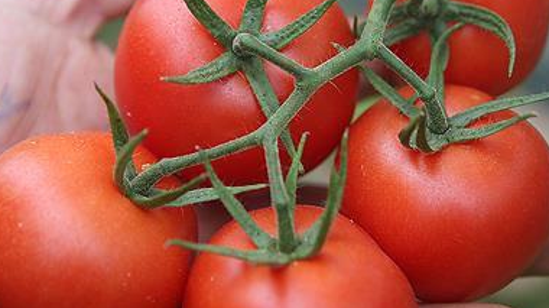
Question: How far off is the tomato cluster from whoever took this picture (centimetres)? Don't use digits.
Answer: forty-six centimetres

